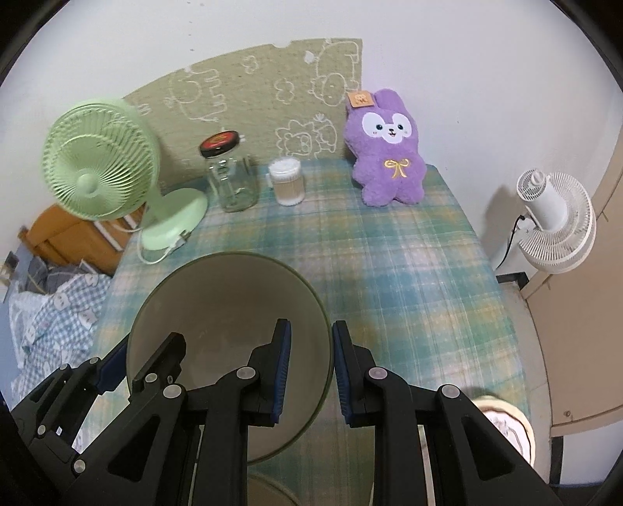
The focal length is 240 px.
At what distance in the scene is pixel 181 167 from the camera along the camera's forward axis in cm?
48.0

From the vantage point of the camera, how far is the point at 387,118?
1.109 feet

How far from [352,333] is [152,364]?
0.235m

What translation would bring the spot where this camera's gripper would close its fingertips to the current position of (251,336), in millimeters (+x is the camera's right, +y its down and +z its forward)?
(-41, 11, 28)

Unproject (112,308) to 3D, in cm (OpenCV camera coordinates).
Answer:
(-37.3, 7.9, 33.7)

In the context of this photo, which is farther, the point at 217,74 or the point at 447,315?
the point at 217,74

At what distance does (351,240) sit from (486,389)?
0.297 meters

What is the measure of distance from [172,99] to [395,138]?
1.439 feet

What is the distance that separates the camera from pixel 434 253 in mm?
339

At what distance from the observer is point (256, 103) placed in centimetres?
37.9

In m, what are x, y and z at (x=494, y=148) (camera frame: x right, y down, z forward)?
(0.475, -0.303, 0.421)

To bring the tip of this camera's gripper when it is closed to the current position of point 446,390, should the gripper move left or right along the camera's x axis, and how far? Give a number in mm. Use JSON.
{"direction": "right", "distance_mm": 45}

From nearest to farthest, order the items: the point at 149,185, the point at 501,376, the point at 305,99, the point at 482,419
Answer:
the point at 482,419
the point at 501,376
the point at 149,185
the point at 305,99

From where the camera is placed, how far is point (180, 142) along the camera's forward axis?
0.426 m

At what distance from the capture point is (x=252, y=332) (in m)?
0.157

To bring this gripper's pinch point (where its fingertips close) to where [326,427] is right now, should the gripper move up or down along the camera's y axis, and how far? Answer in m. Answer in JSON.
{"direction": "down", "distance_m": 0.143}

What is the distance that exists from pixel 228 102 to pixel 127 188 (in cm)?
25.7

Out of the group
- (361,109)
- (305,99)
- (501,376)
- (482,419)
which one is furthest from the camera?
(305,99)

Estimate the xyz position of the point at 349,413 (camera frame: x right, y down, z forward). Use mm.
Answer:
(13, 47, 66)

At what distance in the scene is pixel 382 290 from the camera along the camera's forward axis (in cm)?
31.4

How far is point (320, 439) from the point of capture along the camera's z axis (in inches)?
8.49

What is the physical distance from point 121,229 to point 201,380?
0.695 m

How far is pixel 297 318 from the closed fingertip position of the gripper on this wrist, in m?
0.013

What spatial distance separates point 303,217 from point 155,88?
0.419 meters

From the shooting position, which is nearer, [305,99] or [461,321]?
[461,321]

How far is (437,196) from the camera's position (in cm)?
41.1

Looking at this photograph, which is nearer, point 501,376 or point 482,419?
point 482,419
